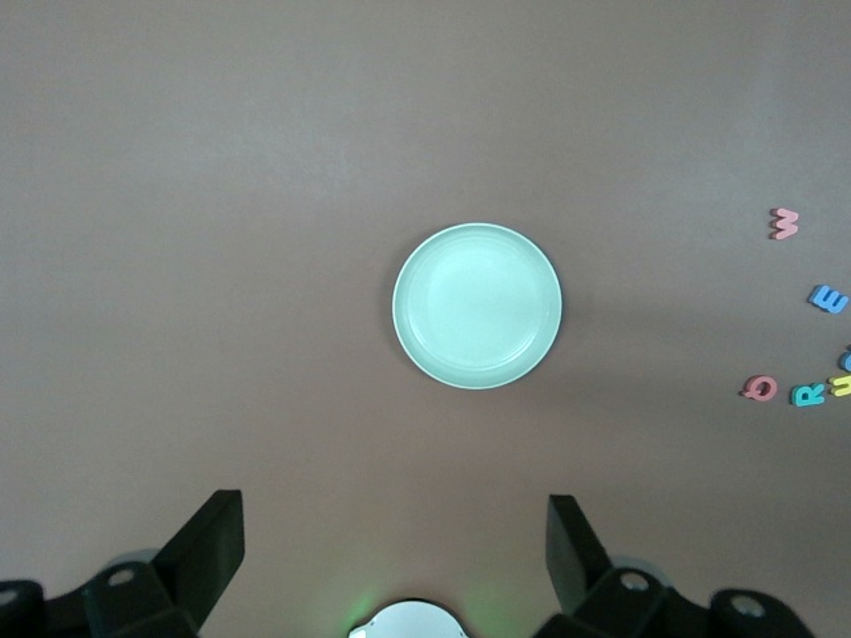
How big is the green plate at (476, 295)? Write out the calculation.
Physical span ≈ 20.0 cm
Edge pixels: (392, 306), (561, 306)
Span in pixels = 561 − 392 = 169 px
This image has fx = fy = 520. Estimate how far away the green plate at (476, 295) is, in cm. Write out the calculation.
Distance = focal length × physical span ÷ span in pixels = 520 × 20.0 ÷ 169 = 61.5 cm
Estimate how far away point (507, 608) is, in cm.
72.1
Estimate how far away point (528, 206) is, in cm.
61.0
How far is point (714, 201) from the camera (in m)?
0.601
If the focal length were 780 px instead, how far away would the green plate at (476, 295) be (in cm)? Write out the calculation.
Distance = focal length × physical span ÷ span in pixels = 780 × 20.0 ÷ 169 = 92.3 cm
